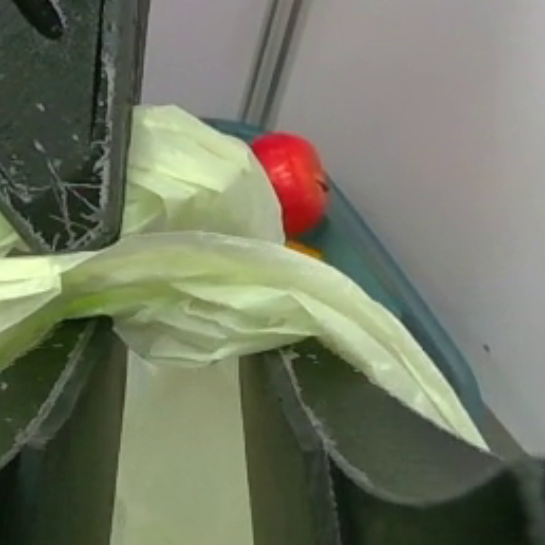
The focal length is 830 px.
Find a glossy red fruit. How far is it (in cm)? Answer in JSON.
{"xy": [290, 159], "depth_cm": 62.8}
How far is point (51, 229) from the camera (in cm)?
12.2
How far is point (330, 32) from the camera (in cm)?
75.9
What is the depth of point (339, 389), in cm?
9.9
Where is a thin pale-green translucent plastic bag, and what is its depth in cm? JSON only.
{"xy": [199, 286], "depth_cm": 11.3}
